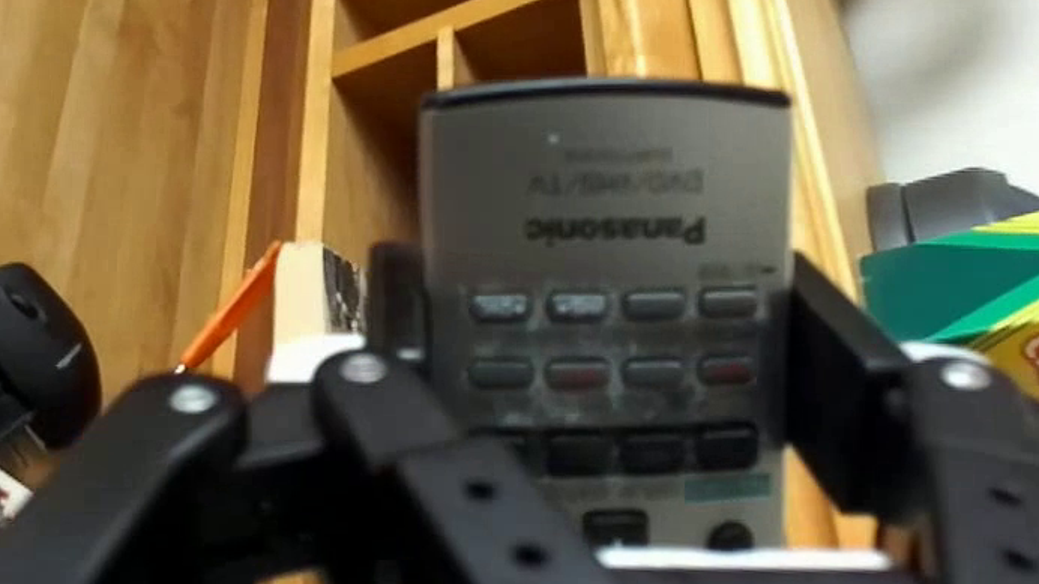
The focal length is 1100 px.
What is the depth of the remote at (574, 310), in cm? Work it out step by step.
Actual span ≈ 4.7 cm
Edge pixels: (426, 306), (782, 317)
Span in the image = √((782 - 426)² + (317 - 306)²) = 356 px
Distance = focal length × actual span / span in the image = 1100 × 4.7 / 356 = 14.5 cm
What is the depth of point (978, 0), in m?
0.70
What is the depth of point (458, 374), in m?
0.15
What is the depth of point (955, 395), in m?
0.12
